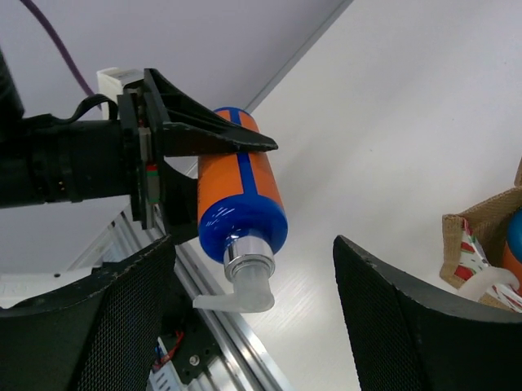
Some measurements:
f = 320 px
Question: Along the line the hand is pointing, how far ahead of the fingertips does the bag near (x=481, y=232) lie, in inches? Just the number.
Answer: 2.1

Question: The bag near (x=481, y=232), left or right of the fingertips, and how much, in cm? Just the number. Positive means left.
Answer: -17.2

